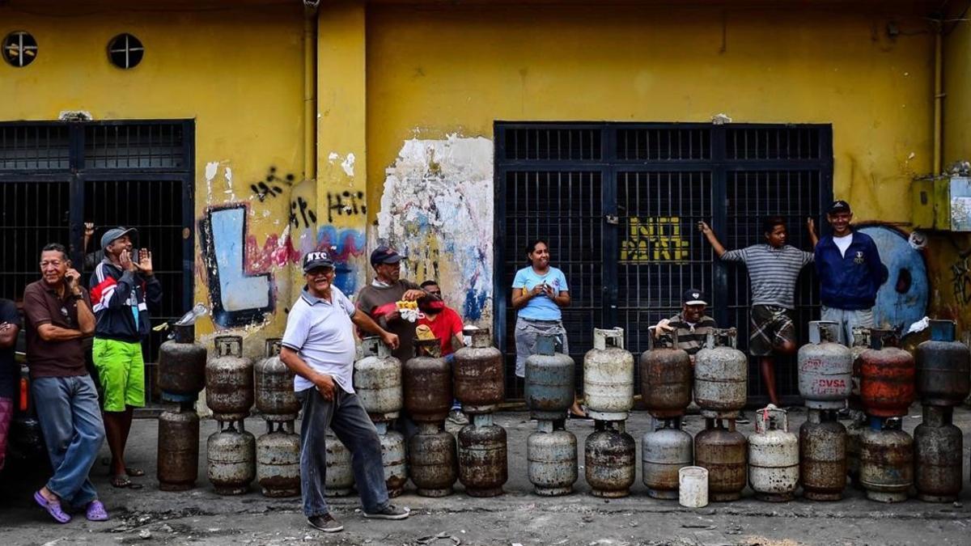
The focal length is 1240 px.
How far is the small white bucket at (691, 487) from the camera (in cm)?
868.0
